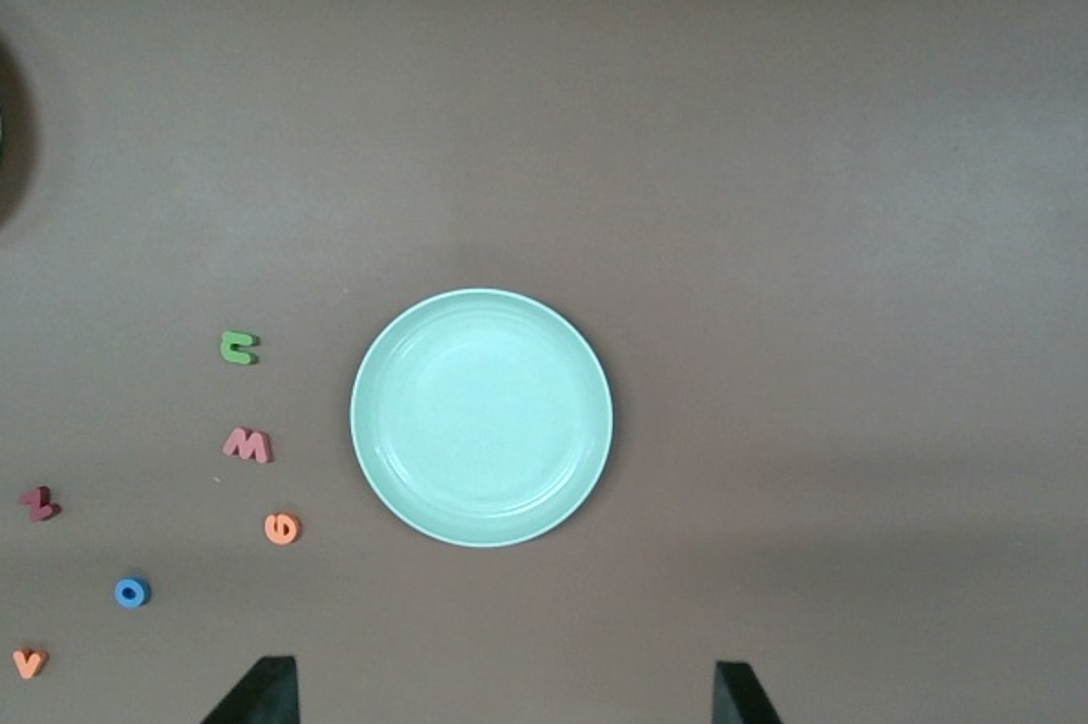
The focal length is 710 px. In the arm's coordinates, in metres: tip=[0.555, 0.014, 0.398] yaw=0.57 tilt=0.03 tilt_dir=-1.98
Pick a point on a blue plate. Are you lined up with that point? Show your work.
Blue plate: pixel (483, 397)
Going straight down, the gripper lands at: (554, 428)
Gap right in the image ≈ -0.054 m
Gap up in the image ≈ 0.025 m
Image right, in the arm's axes = (cos(yaw), sin(yaw)) = (cos(0.57), sin(0.57)) = (0.842, 0.540)
Image up, in the arm's axes = (-sin(yaw), cos(yaw)) = (-0.540, 0.842)
Move = gap right · image right + gap up · image up = -0.054 · (0.842, 0.540) + 0.025 · (-0.540, 0.842) = (-0.059, -0.008) m
New position = tip + move = (0.555, 0.014) + (-0.059, -0.008) = (0.496, 0.006) m
Length of the move = √((-0.059)² + (-0.008)²) = 0.060 m
Lined up (within 0.02 m)? 0.060 ≥ 0.02, so no
